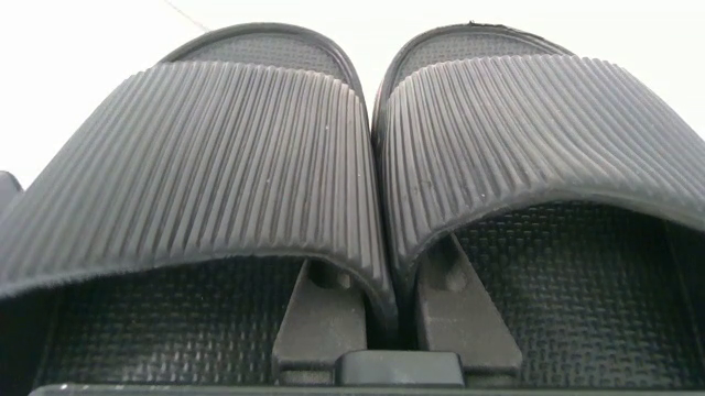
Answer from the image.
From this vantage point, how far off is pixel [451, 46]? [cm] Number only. 14.6
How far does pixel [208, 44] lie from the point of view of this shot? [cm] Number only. 13.5
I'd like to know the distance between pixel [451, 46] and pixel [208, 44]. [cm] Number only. 9.5
